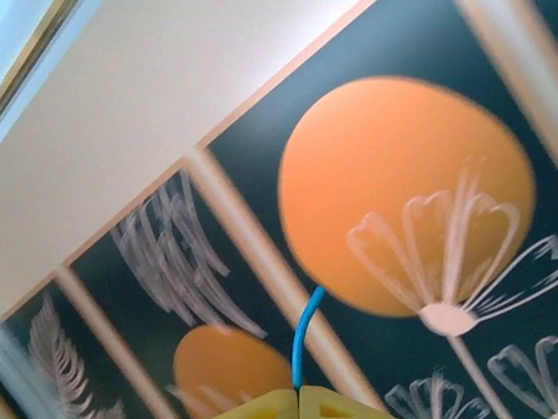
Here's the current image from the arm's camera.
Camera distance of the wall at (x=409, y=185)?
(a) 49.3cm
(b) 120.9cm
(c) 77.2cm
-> (a) 49.3cm
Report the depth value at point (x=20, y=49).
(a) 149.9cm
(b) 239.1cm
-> (b) 239.1cm
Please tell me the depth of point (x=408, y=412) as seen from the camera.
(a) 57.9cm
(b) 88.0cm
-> (a) 57.9cm
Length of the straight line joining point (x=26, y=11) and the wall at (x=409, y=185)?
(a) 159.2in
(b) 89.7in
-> (b) 89.7in
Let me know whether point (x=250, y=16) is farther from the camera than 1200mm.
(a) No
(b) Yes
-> (a) No
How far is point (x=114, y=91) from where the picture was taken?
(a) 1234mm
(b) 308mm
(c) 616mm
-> (c) 616mm
